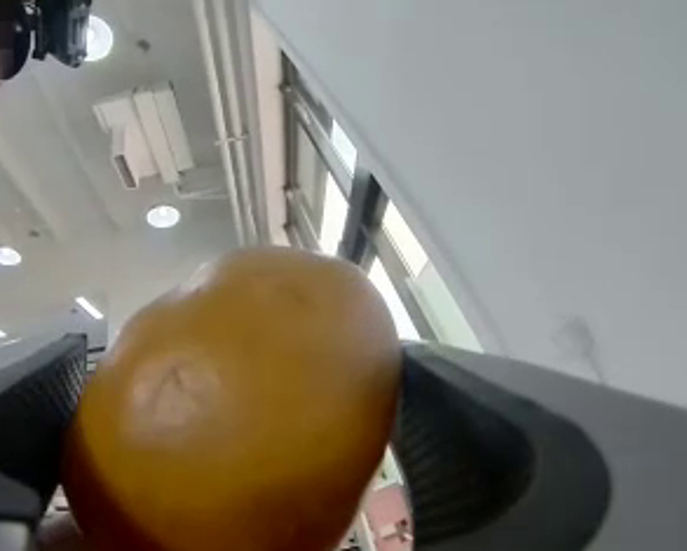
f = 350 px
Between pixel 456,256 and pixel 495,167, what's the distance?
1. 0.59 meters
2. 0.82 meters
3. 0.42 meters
3
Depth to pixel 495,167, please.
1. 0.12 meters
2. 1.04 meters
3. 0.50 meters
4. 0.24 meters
2
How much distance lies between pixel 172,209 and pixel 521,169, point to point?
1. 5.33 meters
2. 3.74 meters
1
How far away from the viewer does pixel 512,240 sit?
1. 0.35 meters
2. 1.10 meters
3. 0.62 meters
2
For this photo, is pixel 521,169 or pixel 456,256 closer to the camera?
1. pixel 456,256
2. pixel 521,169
2
